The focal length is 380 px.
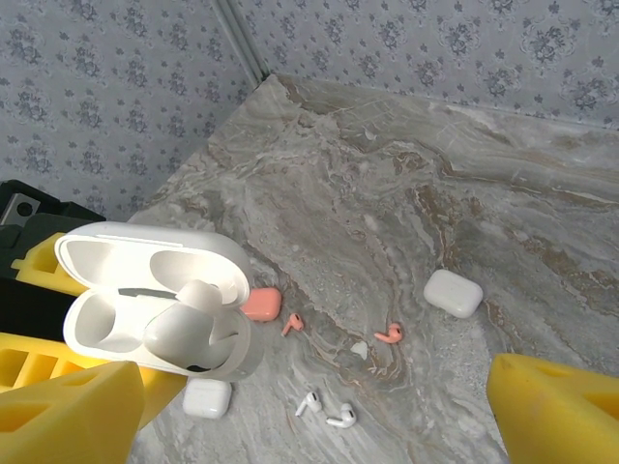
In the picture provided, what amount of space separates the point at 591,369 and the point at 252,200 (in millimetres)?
496

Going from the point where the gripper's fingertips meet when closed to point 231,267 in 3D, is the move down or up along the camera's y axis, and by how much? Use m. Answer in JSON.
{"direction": "up", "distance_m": 0.025}

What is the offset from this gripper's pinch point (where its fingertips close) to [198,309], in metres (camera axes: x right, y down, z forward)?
(-0.035, -0.012, 0.019)

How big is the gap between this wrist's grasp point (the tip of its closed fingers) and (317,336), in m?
0.381

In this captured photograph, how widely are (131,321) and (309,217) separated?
45.9 cm

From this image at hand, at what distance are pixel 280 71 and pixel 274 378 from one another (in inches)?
26.77

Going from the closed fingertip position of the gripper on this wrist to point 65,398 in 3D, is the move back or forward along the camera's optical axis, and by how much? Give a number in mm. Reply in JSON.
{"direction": "back", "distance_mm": 23}

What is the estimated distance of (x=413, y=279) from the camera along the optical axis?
18.22 inches

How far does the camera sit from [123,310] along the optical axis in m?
0.124

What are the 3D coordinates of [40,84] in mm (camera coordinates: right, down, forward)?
(-434, -235, 598)

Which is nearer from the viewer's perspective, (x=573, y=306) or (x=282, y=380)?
(x=573, y=306)

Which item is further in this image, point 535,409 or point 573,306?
point 573,306

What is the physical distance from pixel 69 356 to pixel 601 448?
134 mm

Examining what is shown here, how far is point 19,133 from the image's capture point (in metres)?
0.602

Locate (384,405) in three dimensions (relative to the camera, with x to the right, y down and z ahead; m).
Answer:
(0.077, 0.183, 0.395)

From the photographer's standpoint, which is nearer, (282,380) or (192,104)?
(282,380)

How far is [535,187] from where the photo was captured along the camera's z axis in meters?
0.478

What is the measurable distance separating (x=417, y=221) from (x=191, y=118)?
22.09 inches

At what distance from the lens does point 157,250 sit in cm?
11.2

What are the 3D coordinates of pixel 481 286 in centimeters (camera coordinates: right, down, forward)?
(19.4, 6.3, 43.1)

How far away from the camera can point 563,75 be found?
19.37 inches

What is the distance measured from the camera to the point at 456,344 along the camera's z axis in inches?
15.92

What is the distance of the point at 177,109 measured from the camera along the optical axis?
78.9 cm

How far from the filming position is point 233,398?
0.453 metres

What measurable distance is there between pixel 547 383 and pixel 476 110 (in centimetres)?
59.7

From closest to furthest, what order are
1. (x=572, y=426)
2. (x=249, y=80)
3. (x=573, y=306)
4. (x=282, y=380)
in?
(x=572, y=426) → (x=573, y=306) → (x=282, y=380) → (x=249, y=80)

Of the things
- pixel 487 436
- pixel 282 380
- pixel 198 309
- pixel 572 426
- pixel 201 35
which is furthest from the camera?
pixel 201 35
